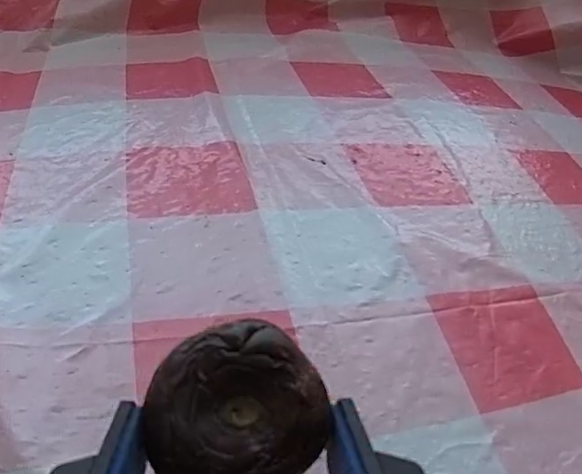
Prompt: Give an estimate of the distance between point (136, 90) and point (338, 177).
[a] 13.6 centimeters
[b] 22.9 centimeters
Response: a

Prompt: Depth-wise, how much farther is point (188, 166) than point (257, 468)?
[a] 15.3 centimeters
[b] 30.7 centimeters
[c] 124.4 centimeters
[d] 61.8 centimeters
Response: a

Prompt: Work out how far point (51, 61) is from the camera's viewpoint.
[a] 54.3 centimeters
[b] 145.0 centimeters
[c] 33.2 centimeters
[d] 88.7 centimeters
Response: c

